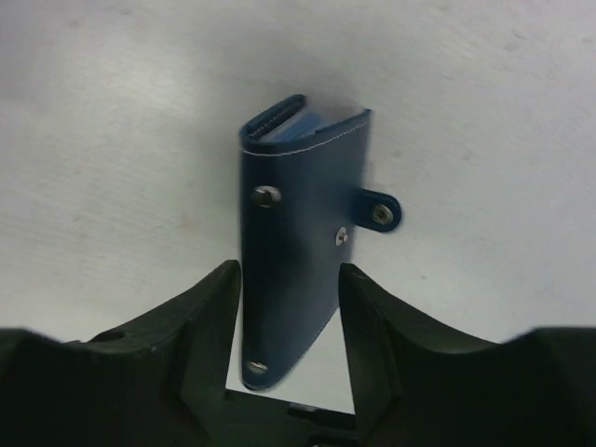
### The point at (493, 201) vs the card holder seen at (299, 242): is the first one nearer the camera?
No.

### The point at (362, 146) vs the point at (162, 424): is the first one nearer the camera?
No.

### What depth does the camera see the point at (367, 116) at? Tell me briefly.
It's about 16.9 centimeters away.

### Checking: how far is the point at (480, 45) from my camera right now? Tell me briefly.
Approximately 15.9 centimeters.

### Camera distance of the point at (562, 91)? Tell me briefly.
17.5 centimeters from the camera.

